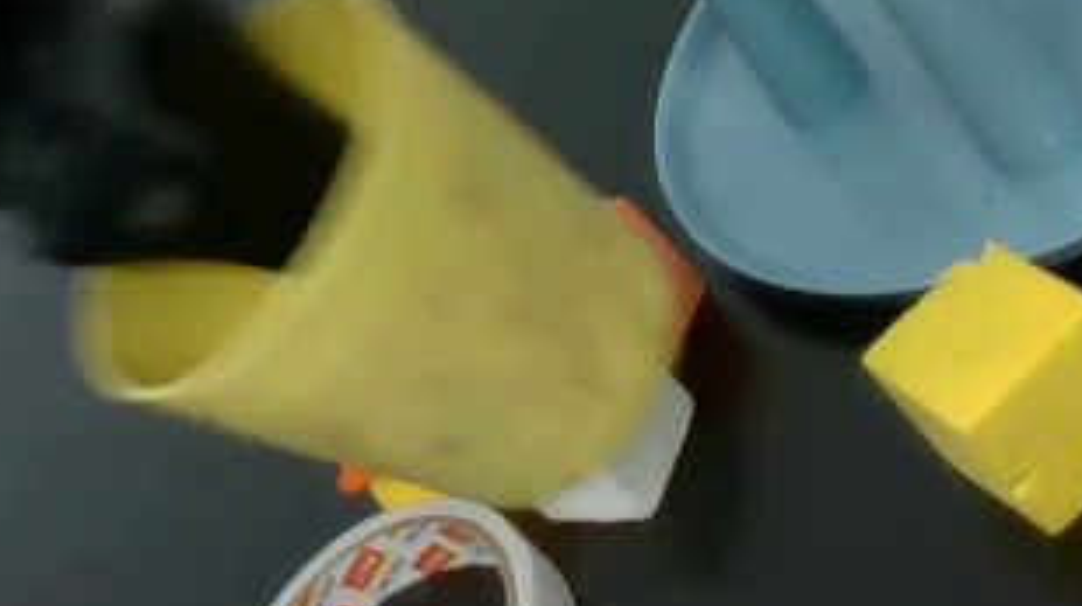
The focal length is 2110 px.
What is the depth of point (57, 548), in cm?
57.8
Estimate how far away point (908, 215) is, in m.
0.436
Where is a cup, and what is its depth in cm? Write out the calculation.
Pixel: (421, 288)
Opposite edges: (300, 453), (514, 120)
Span in the image = sqrt((514 - 300)^2 + (453 - 120)^2) = 396 px
True span: about 7.2 cm
Distance from the camera = focal length * true span / span in the image = 2110 * 7.2 / 396 = 38.4 cm
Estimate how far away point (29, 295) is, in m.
0.679
